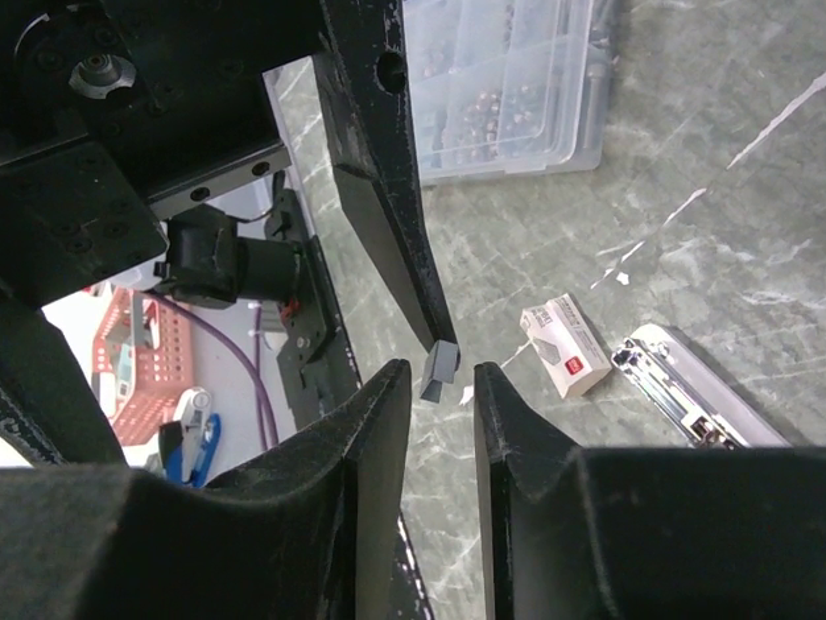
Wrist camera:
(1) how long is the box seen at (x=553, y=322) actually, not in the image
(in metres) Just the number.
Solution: 0.052
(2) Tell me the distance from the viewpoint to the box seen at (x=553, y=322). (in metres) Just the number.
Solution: 0.324
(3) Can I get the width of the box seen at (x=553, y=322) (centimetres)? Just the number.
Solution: 3.3
